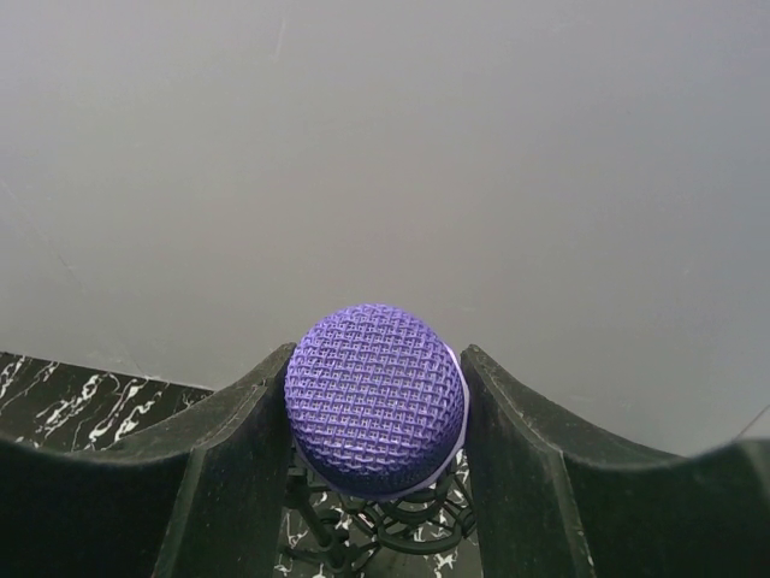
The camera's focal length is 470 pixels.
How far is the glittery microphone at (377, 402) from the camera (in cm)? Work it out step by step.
Physical size ≈ 5.0 cm
Endpoints: (353, 306), (401, 496)
Apparent size = √((401 − 353)² + (496 − 306)²) = 196 px
Depth = focal length × physical size ÷ apparent size = 470 × 5.0 ÷ 196 = 12.0 cm
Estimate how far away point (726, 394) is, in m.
0.46
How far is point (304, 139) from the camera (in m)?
0.37
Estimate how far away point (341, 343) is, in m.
0.12
